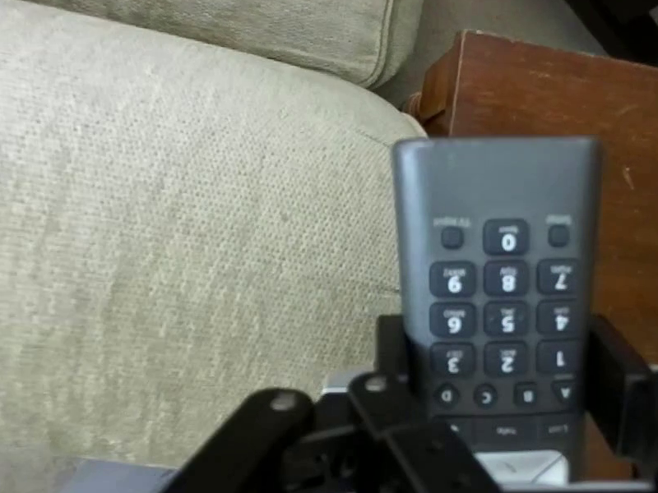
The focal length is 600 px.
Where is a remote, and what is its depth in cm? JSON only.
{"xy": [498, 195], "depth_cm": 14.2}
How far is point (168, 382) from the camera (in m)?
0.324
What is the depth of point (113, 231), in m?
0.310
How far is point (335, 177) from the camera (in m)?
0.354
